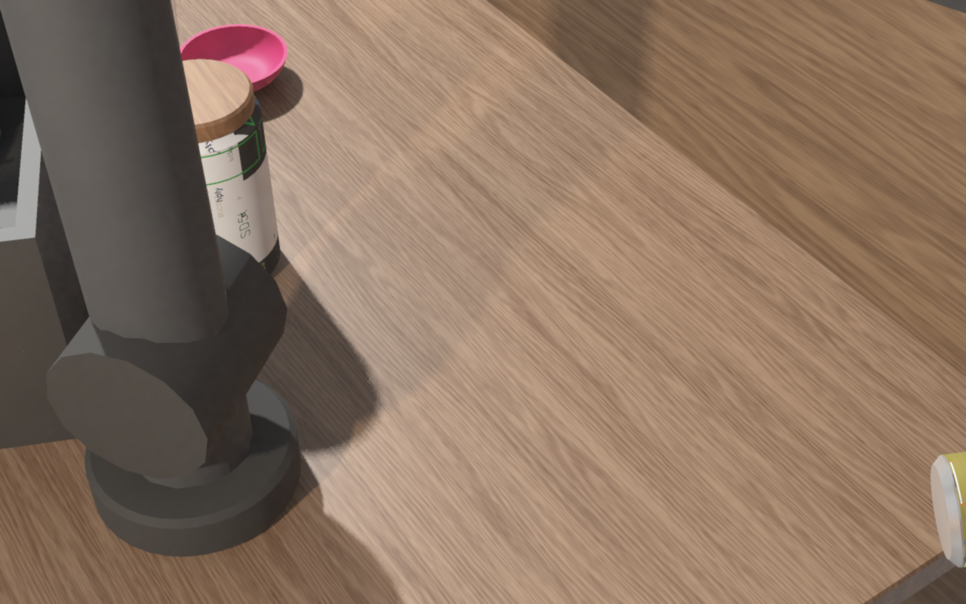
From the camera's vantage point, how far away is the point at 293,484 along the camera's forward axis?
869 millimetres

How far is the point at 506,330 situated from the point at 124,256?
337 mm

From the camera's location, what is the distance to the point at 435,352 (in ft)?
3.175

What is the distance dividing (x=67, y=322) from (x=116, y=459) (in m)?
0.109

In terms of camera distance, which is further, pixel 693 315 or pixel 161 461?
pixel 693 315

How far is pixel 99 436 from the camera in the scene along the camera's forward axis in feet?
2.614

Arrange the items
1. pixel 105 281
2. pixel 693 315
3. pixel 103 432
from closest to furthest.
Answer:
pixel 105 281
pixel 103 432
pixel 693 315

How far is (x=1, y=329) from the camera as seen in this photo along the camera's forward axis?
2.746 ft

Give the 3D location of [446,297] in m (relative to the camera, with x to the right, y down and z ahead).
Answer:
(-0.026, -0.003, 1.007)

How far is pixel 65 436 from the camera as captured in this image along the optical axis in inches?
35.75

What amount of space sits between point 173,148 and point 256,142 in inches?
10.03

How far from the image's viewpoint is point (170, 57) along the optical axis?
664mm

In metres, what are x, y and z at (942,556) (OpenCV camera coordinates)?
(0.274, 0.152, 0.846)

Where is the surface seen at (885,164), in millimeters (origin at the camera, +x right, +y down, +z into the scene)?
(265, -90, 932)

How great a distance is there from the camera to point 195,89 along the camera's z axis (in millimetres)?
930

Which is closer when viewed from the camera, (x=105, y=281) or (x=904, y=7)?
(x=105, y=281)

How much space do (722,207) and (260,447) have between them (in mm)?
417

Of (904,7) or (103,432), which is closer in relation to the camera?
(103,432)

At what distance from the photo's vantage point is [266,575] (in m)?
0.835

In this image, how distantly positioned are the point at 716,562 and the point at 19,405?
439 millimetres

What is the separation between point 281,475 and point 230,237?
0.641 ft

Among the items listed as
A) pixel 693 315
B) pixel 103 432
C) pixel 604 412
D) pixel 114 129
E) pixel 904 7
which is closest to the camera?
pixel 114 129

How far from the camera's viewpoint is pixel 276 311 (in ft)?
2.710
